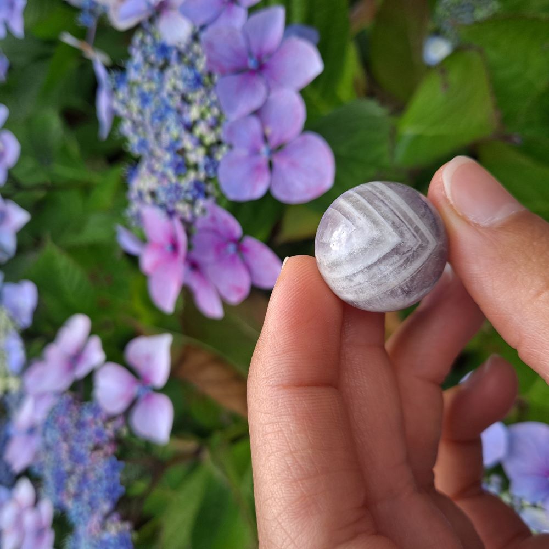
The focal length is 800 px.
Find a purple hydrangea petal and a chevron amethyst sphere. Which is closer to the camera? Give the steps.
Purple hydrangea petal: at (104, 100), depth ≈ 22.7 cm
Chevron amethyst sphere: at (381, 246), depth ≈ 16.2 cm
Depths: 16.2 < 22.7
Answer: chevron amethyst sphere
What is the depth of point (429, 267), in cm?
16.5
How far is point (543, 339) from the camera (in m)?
0.164
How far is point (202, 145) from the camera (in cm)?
20.3
